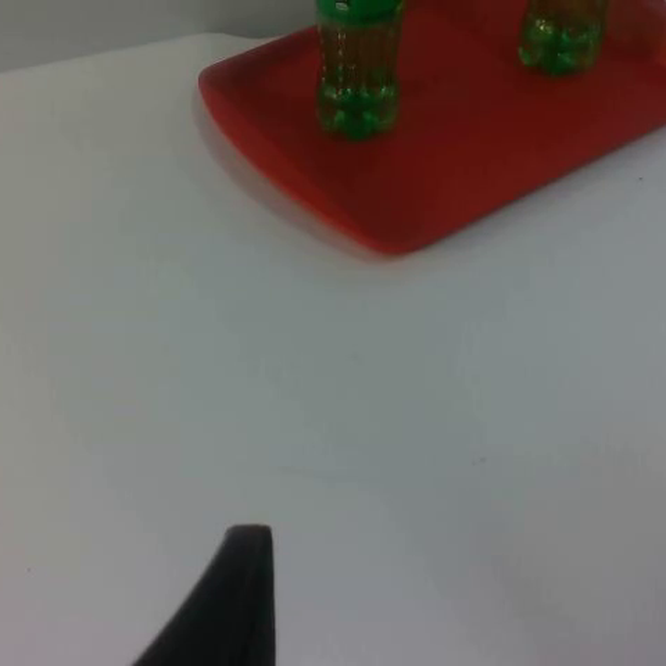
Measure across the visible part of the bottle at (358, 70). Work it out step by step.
True span ~ 5.2 cm
Edges: (321, 70), (394, 70)
Span in pixels = 394 - 321 = 73 px
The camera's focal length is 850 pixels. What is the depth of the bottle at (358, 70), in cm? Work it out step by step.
Depth = focal length * true span / span in pixels = 850 * 5.2 / 73 = 60.5 cm
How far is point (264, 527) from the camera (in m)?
0.429
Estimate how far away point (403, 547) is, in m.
0.430
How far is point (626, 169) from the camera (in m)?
0.618
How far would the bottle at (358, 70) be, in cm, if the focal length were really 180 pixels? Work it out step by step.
Depth = focal length * true span / span in pixels = 180 * 5.2 / 73 = 12.8 cm
